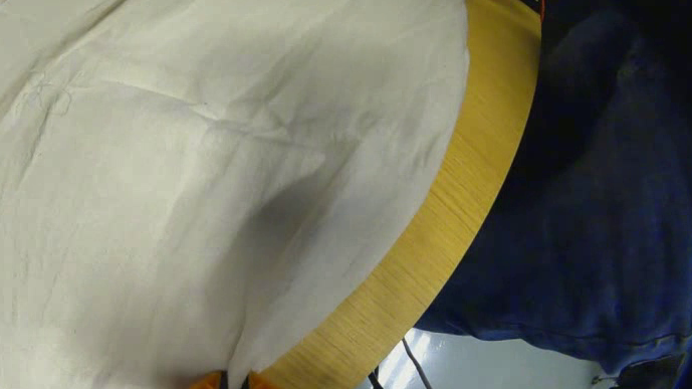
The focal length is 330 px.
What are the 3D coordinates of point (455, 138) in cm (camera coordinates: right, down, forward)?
(6.8, -3.9, 18.5)

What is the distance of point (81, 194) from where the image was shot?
0.111 meters

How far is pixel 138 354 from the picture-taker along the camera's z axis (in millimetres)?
105

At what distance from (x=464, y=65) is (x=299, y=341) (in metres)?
0.226

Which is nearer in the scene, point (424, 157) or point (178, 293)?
point (178, 293)

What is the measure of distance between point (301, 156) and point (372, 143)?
1.46 inches

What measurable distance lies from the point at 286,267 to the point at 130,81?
135 mm

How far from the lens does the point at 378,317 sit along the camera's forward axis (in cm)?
14.9

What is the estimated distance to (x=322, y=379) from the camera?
13.4 centimetres

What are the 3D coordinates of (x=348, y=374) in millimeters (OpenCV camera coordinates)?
(7, 99, 138)

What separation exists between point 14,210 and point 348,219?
0.562 ft

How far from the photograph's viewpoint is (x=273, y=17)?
0.169 metres

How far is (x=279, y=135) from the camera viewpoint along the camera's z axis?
0.145 metres

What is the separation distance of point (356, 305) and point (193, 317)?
0.076m

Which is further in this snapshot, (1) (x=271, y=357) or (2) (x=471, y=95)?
(2) (x=471, y=95)

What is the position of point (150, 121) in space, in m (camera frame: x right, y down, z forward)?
(-0.088, -0.044, 0.129)

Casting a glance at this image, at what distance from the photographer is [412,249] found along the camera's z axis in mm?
161

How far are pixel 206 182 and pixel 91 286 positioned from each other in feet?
0.254

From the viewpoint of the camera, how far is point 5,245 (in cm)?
9.1

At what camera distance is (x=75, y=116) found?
0.118m
